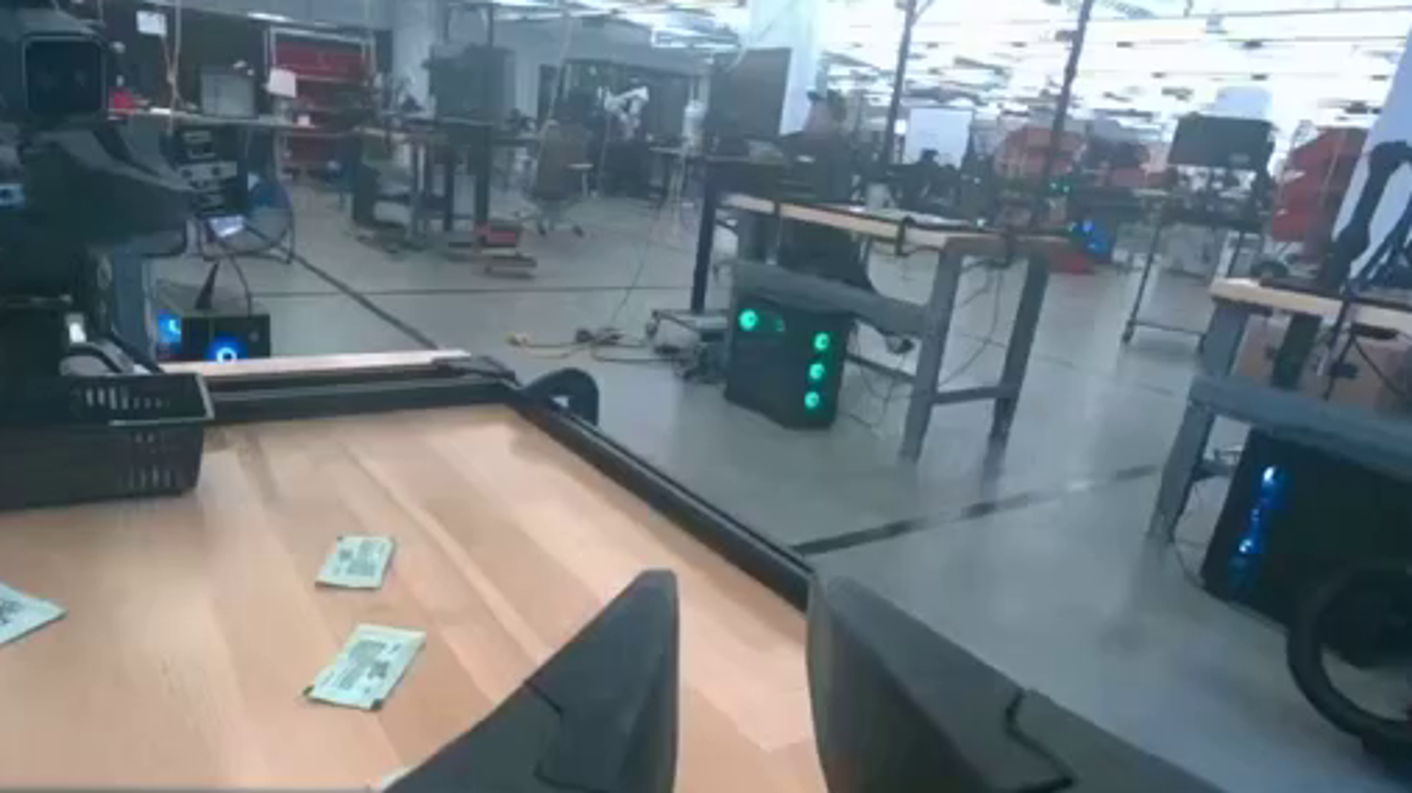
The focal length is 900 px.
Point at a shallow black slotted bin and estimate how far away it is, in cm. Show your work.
Location: (96, 438)
Edges: (58, 386), (63, 502)
Span in pixels = √((63 - 58)² + (502 - 386)²) = 116 px
Real span ≈ 7.1 cm
Distance from the camera = focal length × real span / span in pixels = 900 × 7.1 / 116 = 55.1 cm
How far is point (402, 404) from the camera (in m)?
0.788
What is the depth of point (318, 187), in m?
4.596
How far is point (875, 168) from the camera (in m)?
3.391
